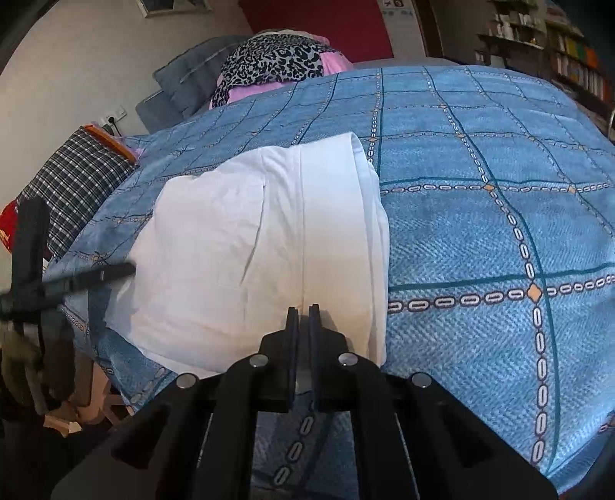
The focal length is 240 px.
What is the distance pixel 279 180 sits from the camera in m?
0.191

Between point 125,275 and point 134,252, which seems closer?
point 125,275

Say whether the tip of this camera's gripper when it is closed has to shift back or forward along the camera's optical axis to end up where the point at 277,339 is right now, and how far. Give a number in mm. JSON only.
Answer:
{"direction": "back", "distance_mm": 36}

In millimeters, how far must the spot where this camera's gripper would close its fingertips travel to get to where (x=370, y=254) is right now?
55

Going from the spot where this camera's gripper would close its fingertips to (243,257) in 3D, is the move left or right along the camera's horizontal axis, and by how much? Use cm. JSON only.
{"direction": "left", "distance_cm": 4.6}

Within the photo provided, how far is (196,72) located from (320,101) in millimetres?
1342

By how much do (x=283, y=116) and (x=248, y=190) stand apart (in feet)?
1.307

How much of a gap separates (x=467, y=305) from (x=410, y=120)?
12.63 inches

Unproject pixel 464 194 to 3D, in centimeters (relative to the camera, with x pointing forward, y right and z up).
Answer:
(17.4, 14.5, 5.5)

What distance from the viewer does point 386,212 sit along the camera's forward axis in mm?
185

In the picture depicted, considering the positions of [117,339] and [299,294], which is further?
[117,339]

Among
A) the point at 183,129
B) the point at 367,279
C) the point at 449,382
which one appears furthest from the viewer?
the point at 183,129

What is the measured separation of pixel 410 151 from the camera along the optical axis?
0.817 feet

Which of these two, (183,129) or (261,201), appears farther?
(183,129)

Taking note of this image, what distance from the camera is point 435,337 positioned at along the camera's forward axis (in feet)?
0.351

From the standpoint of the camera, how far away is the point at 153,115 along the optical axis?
1082 millimetres

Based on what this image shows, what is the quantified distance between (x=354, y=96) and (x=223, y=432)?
1.991 feet

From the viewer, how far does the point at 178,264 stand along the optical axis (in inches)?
7.30

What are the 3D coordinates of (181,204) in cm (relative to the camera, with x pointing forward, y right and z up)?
(22.7, -13.2, 5.5)

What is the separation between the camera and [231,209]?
0.201 metres

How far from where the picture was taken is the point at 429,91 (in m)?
0.382

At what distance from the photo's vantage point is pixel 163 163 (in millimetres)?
553

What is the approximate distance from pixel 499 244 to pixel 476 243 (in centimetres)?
1.9

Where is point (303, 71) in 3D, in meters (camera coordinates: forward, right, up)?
(0.841, -0.002, 0.837)

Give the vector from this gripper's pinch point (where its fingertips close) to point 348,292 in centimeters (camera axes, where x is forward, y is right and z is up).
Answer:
(0.3, 2.4, 1.5)

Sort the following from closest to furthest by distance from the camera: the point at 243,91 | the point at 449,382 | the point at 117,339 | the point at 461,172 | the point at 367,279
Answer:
1. the point at 449,382
2. the point at 367,279
3. the point at 117,339
4. the point at 461,172
5. the point at 243,91

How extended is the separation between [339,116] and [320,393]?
0.450 metres
